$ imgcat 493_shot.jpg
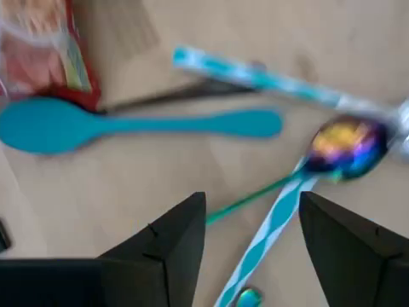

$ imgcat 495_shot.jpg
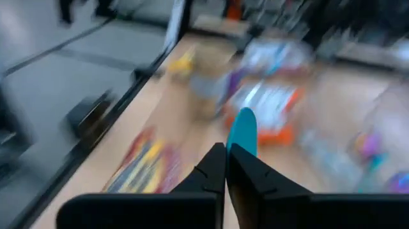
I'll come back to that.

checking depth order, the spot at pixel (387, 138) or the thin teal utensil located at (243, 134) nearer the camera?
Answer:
the thin teal utensil located at (243, 134)
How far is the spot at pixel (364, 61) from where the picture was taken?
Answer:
56 cm
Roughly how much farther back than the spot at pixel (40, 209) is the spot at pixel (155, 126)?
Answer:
11 cm
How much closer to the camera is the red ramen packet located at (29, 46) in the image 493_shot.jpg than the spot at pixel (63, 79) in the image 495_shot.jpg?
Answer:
151 cm
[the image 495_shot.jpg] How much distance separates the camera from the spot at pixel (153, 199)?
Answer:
4 cm
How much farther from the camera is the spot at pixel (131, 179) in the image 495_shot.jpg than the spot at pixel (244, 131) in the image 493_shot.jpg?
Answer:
5 cm
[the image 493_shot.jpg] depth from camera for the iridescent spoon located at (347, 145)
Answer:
15 cm
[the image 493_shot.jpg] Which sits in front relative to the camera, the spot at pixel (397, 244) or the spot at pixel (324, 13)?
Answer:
the spot at pixel (397, 244)
